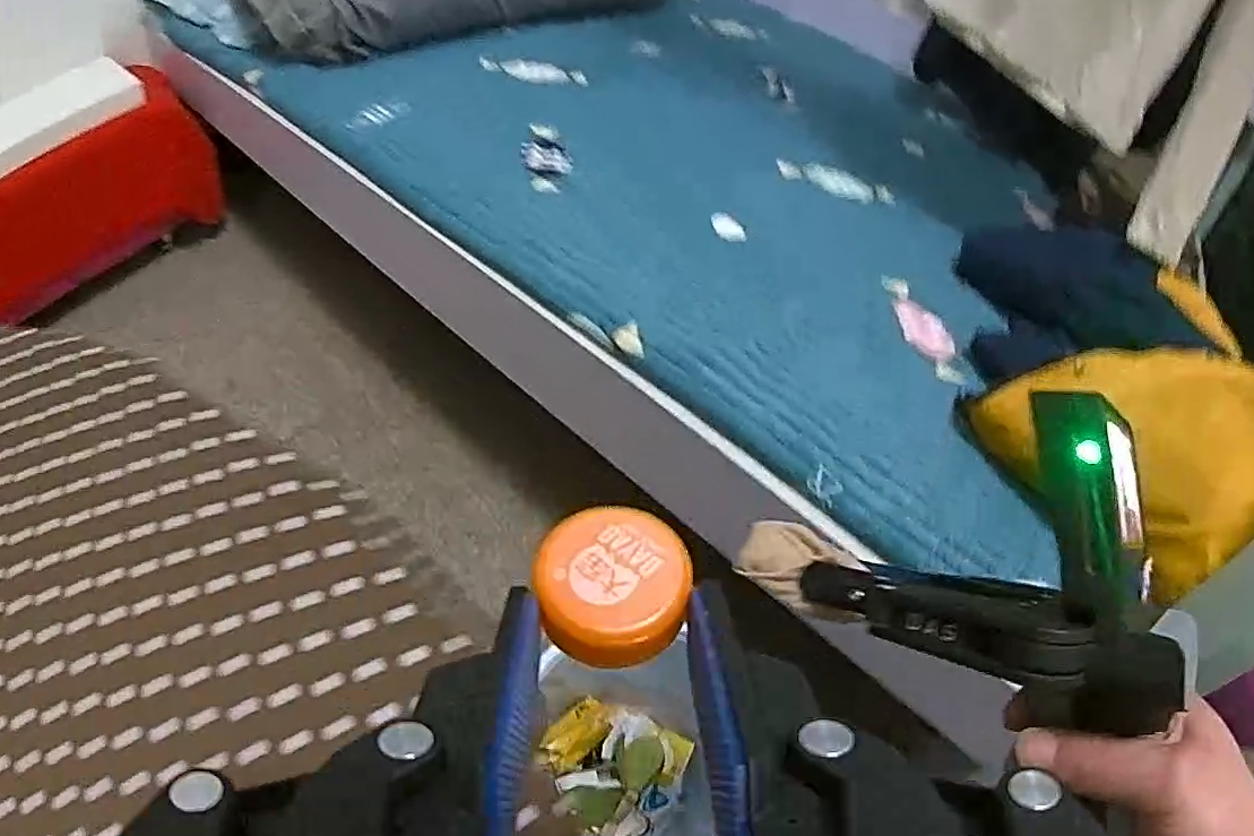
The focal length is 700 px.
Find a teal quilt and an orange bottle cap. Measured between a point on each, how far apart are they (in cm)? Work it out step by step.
Teal quilt: at (660, 186), depth ≈ 81.8 cm
Orange bottle cap: at (612, 587), depth ≈ 12.2 cm
Difference across the image ≈ 33.5 cm
Depth difference = 81.8 − 12.2 = 69.6 cm
Total distance = √(difference across the image² + depth difference²) = √(33.5² + 69.6²) = 77.2 cm
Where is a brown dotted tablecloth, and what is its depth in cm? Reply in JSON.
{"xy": [72, 535], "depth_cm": 15.9}
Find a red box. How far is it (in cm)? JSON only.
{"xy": [36, 198], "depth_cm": 85.9}
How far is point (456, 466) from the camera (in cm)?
101.7
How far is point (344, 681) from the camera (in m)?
0.154
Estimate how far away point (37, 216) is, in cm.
87.9
